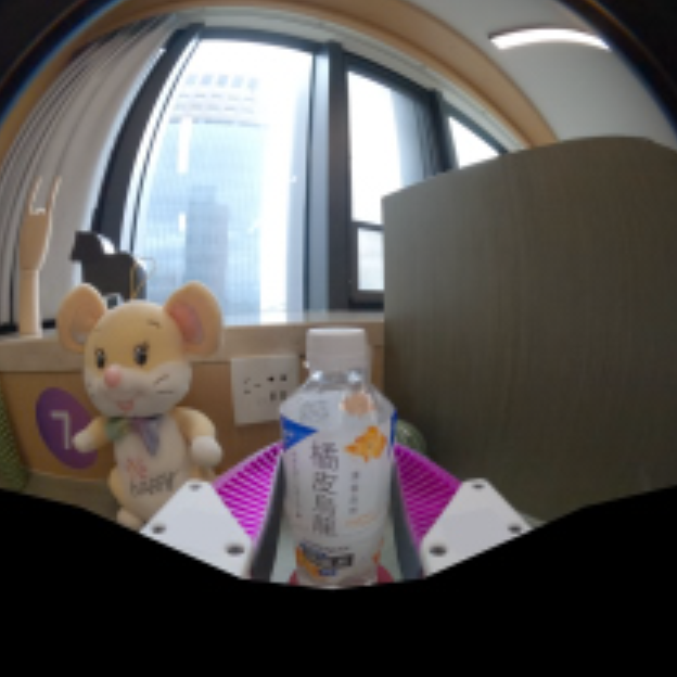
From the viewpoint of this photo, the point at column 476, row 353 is 0.292 metres away.
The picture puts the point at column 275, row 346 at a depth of 0.352 metres.
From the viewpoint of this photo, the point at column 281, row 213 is 0.981 metres away.
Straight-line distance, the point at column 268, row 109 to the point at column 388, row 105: 0.656 metres.
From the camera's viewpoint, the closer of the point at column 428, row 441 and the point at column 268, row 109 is the point at column 428, row 441.
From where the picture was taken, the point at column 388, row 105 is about 1.092 metres away.
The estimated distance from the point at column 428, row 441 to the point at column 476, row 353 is 0.148 metres.
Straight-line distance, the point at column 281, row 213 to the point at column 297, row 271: 0.235 metres.
